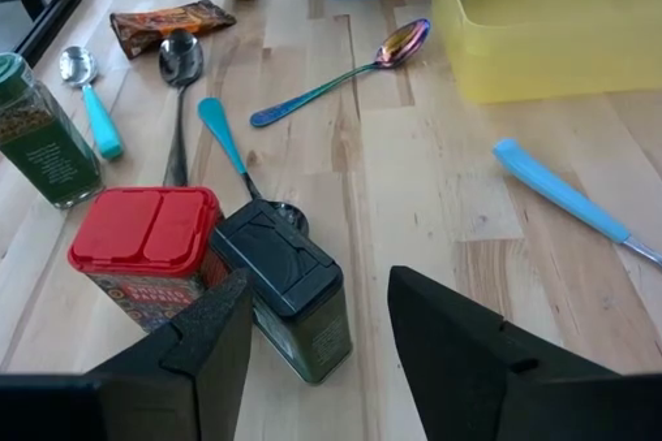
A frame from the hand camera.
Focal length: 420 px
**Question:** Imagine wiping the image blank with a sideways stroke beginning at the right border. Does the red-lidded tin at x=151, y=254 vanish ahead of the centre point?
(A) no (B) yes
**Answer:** (A)

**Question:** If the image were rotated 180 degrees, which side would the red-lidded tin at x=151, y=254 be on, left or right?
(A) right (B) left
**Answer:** (A)

